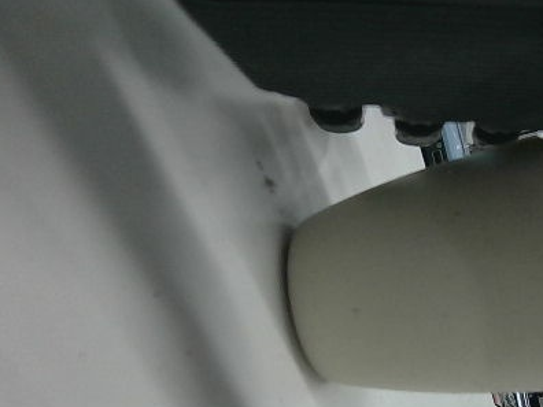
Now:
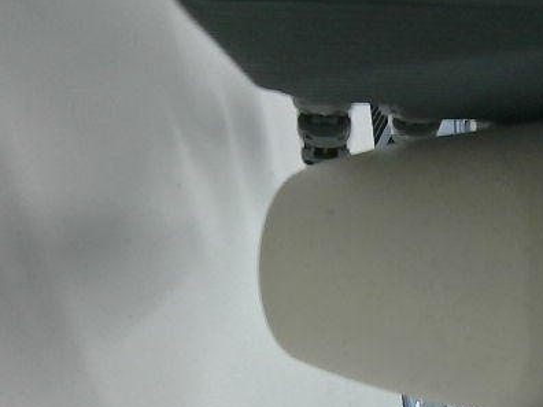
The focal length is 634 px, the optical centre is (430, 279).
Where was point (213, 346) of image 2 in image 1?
[409, 392]
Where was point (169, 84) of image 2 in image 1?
[342, 187]
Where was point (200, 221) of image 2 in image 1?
hidden
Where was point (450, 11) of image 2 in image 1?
on the gripper
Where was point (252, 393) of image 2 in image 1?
out of view
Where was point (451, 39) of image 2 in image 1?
on the gripper
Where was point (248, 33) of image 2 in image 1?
on the gripper
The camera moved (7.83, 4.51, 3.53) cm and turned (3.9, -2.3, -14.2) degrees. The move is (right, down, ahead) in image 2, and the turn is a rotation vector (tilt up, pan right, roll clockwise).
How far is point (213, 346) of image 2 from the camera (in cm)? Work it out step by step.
Same point in image 1: (409, 392)
Lens distortion: small
Corrected for the turn = (409, 392) rotated by (-3.9, 2.3, 14.2) degrees = (401, 431)
Shift in x = 401 - 213 = 188 px
Pixels from centre = 401 - 430 = -29 px
Depth = (focal length · move right - pixels from centre · move ahead) / shift = (634 · 7.83 - (-29) · 3.53) / 188 = (4964.22 - (-102.37)) / 188 = 5066.59 / 188 = 26.9 cm
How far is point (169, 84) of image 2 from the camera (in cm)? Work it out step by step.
Same point in image 1: (342, 187)
Lens distortion: small
Corrected for the turn = (342, 187) rotated by (-3.9, 2.3, 14.2) degrees = (388, 215)
Shift in x = 388 - 169 = 219 px
Pixels from centre = 388 - 430 = -42 px
Depth = (focal length · move right - pixels from centre · move ahead) / shift = (634 · 7.83 - (-42) · 3.53) / 219 = (4964.22 - (-148.26)) / 219 = 5112.48 / 219 = 23.3 cm
